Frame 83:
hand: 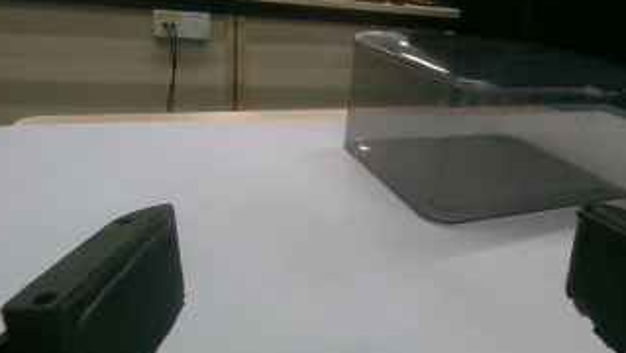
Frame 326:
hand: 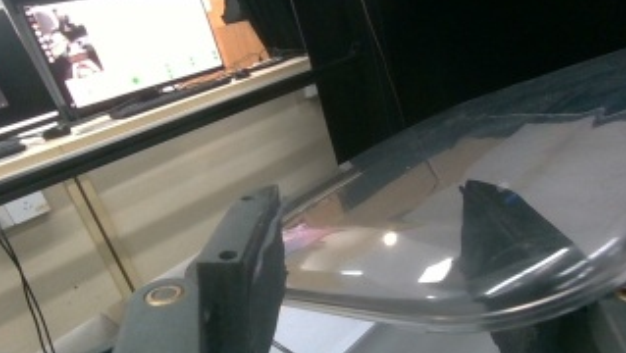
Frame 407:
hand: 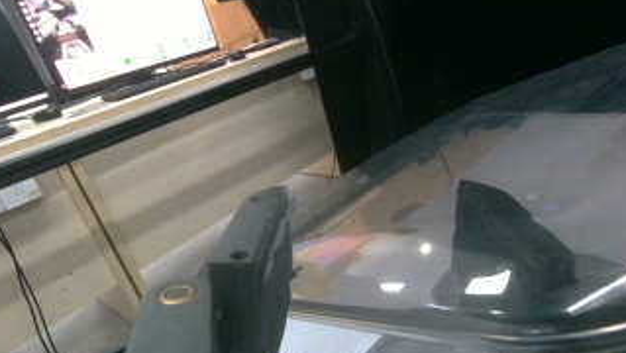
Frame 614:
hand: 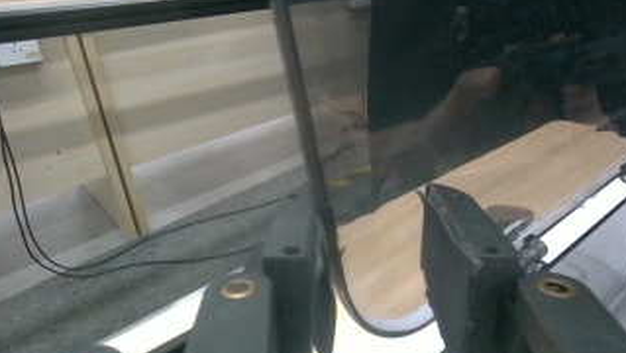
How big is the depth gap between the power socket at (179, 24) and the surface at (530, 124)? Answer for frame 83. 108.5 centimeters behind.
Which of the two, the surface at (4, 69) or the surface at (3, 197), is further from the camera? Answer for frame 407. Looks like the surface at (4, 69).
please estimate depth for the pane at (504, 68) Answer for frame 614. 16.0 centimeters from the camera.
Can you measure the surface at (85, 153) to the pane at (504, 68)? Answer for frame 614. It's about 122.4 centimeters.
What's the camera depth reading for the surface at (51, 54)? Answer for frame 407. About 140.6 centimeters from the camera.
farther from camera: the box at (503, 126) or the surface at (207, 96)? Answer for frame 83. The surface at (207, 96) is deeper.
